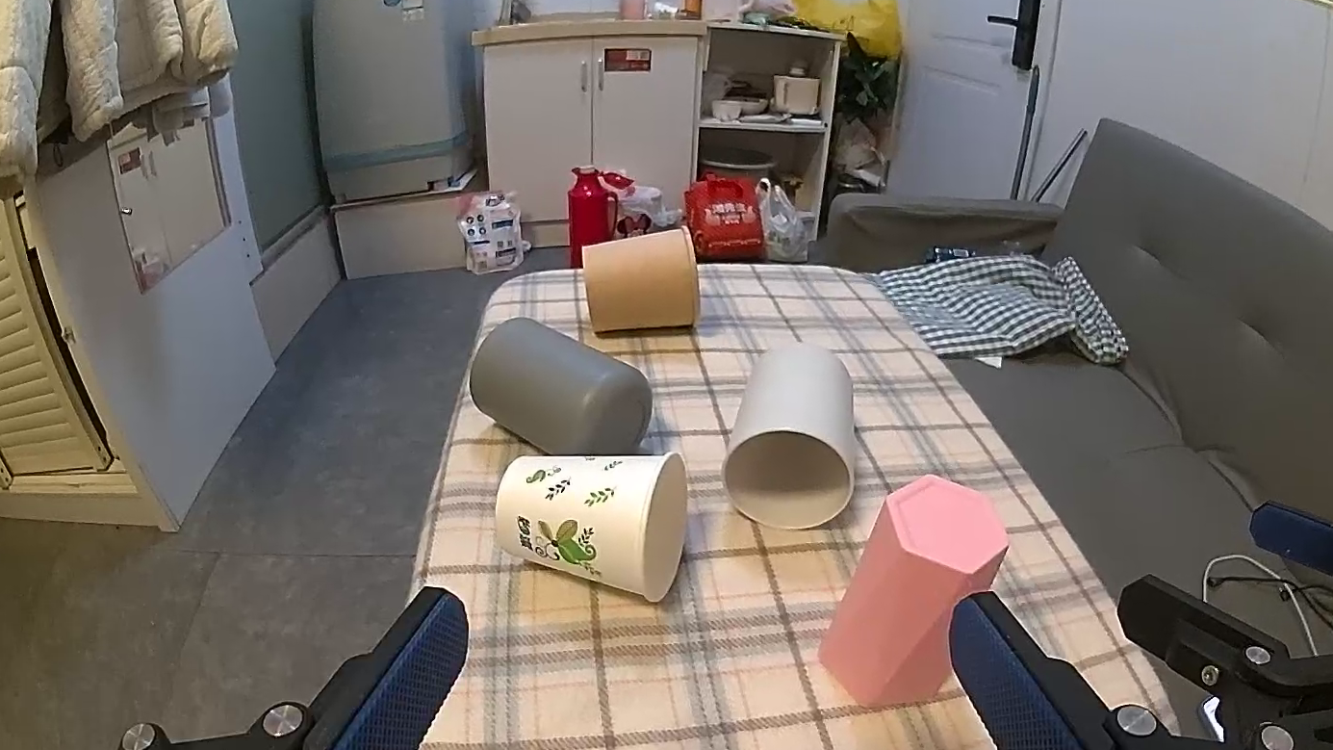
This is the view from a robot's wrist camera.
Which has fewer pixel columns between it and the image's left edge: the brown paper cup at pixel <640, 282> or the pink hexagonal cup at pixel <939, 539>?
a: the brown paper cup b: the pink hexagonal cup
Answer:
a
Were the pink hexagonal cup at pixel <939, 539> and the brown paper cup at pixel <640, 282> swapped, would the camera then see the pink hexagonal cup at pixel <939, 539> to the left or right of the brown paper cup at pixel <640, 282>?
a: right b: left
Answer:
b
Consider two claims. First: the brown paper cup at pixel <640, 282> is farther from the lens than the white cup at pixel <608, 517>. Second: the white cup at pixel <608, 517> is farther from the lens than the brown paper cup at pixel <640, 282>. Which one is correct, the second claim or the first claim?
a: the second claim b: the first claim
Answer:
b
